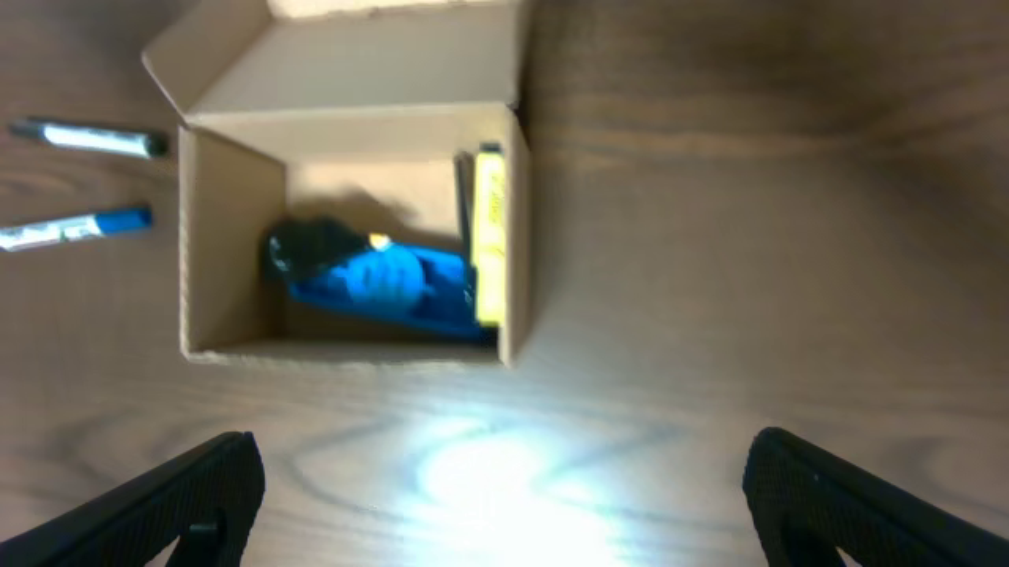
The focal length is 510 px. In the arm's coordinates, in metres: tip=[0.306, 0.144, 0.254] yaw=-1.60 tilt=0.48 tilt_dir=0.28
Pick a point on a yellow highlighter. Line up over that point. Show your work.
Yellow highlighter: pixel (489, 243)
Where the gripper would land: (561, 341)
Error right in the picture ≈ -0.041 m
Error up in the picture ≈ 0.064 m
Picture right, in the arm's axes = (cos(yaw), sin(yaw)) = (cos(-1.60), sin(-1.60)) = (-0.029, -1.000)
Picture up, in the arm's axes = (-sin(yaw), cos(yaw)) = (1.000, -0.029)
Move = error right · picture right + error up · picture up = -0.041 · (-0.029, -1.000) + 0.064 · (1.000, -0.029) = (0.065, 0.039) m
Target = tip + move = (0.306, 0.144) + (0.065, 0.039) = (0.371, 0.183) m
Length of the move = √(0.065² + 0.039²) = 0.076 m
Lined up before the move (within 0.02 m)? 0.076 ≥ 0.02, so no
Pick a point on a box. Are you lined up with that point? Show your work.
Box: pixel (335, 93)
Where the gripper would land: (561, 341)
Error right in the picture ≈ -0.122 m
Error up in the picture ≈ 0.145 m
Picture right, in the arm's axes = (cos(yaw), sin(yaw)) = (cos(-1.60), sin(-1.60)) = (-0.029, -1.000)
Picture up, in the arm's axes = (-sin(yaw), cos(yaw)) = (1.000, -0.029)
Move = error right · picture right + error up · picture up = -0.122 · (-0.029, -1.000) + 0.145 · (1.000, -0.029) = (0.149, 0.118) m
Target = tip + move = (0.306, 0.144) + (0.149, 0.118) = (0.455, 0.262) m
Length of the move = √(0.149² + 0.118²) = 0.190 m
Lined up (within 0.02 m)? 0.190 ≥ 0.02, so no
